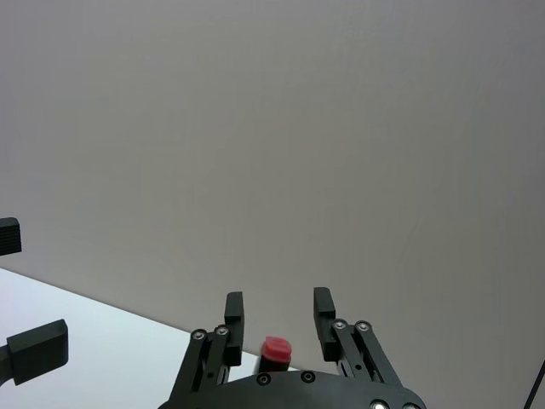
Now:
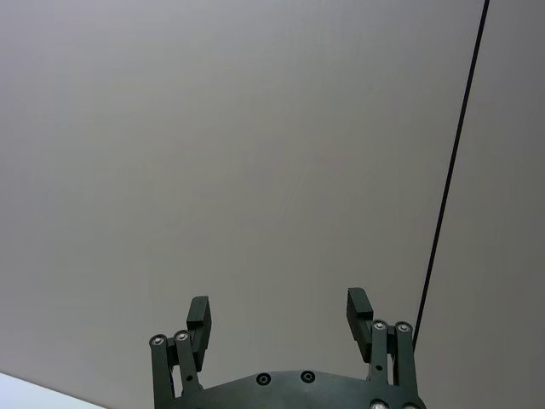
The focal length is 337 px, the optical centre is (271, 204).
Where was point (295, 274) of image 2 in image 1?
[436, 171]
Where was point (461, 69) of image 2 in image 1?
out of view
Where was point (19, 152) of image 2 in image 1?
[70, 18]
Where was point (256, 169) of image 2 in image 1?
[399, 27]
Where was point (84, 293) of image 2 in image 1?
[153, 199]
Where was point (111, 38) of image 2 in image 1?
out of view
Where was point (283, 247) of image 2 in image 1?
[424, 135]
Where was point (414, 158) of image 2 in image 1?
out of view
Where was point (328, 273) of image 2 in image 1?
[483, 170]
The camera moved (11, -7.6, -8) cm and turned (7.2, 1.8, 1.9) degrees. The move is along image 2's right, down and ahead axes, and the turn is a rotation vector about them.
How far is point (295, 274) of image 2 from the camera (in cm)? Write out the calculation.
Match in image 1: (436, 171)
Lens distortion: small
Without the rotation = (436, 171) rotated by (-7.2, -1.8, -1.9) degrees = (422, 208)
Parallax in x = 422 - 295 = 127 px
Pixels from centre = 422 - 271 = 151 px
Depth = (focal length * move right - pixels from centre * move ahead) / parallax = (337 * 11 - 151 * (-8)) / 127 = (3707 - (-1208)) / 127 = 4915 / 127 = 38.7 cm
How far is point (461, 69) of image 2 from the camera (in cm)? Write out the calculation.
Match in image 1: out of view, so can't triangulate
Depth by eye ~ 30.9 cm
